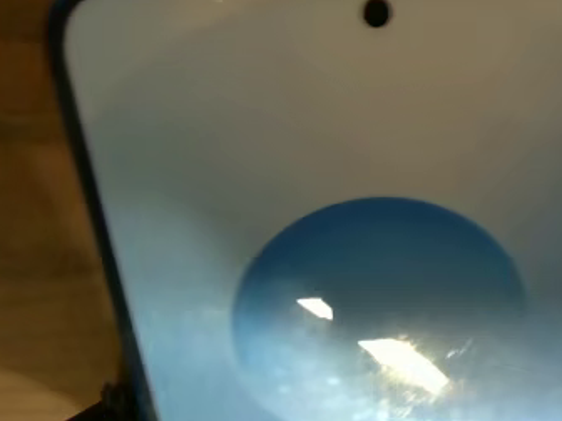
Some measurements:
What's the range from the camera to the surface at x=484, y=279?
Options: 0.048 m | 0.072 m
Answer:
0.072 m
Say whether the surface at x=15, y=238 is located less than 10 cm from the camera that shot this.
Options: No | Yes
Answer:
Yes
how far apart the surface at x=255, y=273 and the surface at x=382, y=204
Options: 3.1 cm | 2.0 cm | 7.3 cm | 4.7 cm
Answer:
2.0 cm
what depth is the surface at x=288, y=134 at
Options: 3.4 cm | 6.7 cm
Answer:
6.7 cm
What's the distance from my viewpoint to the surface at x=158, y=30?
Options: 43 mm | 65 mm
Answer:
65 mm
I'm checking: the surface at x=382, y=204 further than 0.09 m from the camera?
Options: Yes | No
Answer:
No
